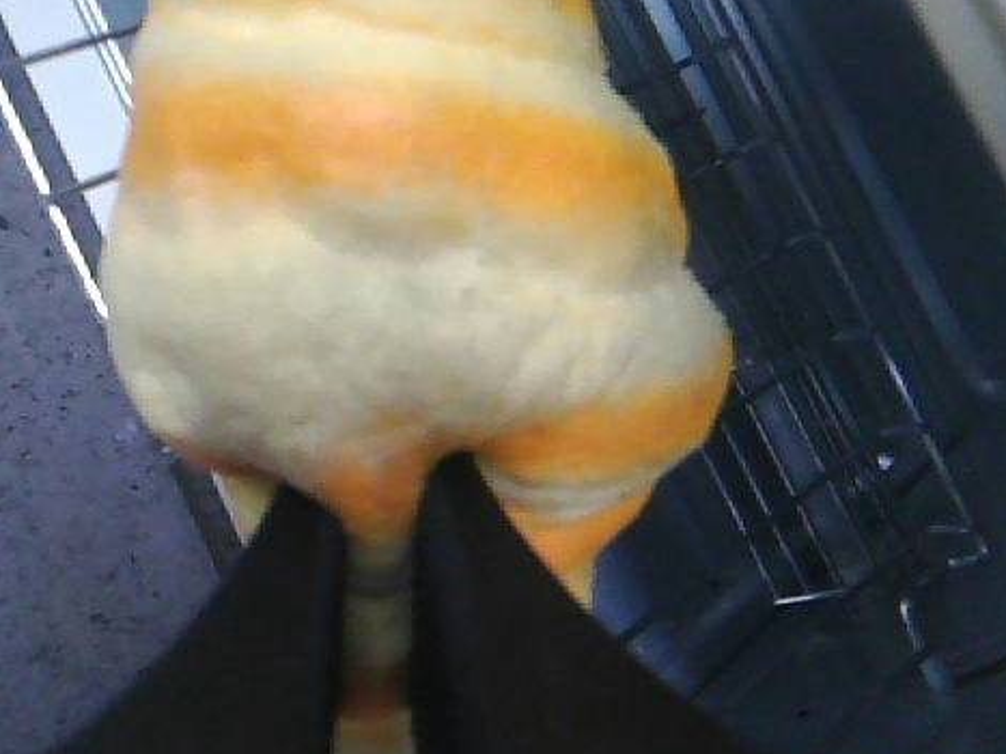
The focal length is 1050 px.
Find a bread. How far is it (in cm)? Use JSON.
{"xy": [399, 235], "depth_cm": 10.4}
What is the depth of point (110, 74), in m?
0.224
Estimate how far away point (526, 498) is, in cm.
11.4
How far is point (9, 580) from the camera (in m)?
0.225
